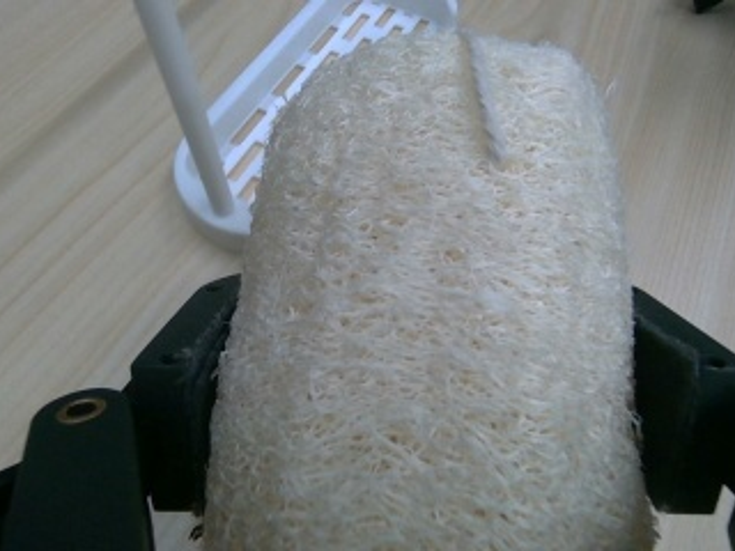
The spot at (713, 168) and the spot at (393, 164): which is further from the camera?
It's the spot at (713, 168).
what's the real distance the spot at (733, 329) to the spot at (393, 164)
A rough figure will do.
Straight line: 179 millimetres.
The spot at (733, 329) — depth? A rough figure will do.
It's roughly 180 millimetres from the lens.
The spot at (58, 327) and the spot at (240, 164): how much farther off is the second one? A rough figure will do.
32 millimetres, approximately.
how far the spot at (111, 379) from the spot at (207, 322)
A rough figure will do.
Just about 104 millimetres.
